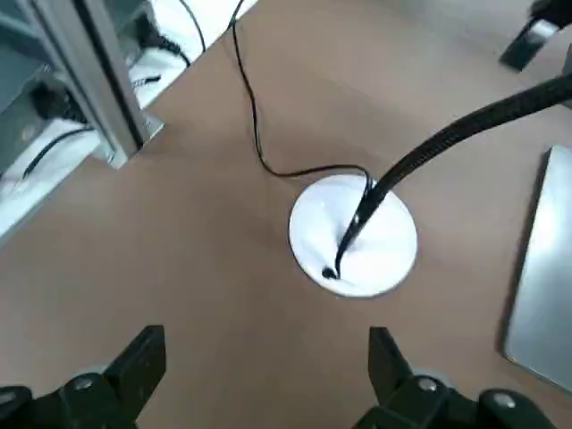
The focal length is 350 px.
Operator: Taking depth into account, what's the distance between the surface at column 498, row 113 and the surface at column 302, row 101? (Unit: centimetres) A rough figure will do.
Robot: 33 centimetres
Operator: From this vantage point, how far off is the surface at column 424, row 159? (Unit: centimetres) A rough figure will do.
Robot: 19 centimetres
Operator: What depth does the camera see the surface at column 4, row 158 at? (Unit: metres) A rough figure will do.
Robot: 0.37 metres
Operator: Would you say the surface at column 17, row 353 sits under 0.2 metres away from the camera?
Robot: No
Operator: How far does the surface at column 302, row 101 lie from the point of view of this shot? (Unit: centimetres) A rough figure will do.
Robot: 46 centimetres
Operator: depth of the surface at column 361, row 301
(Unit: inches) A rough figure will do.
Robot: 14 inches
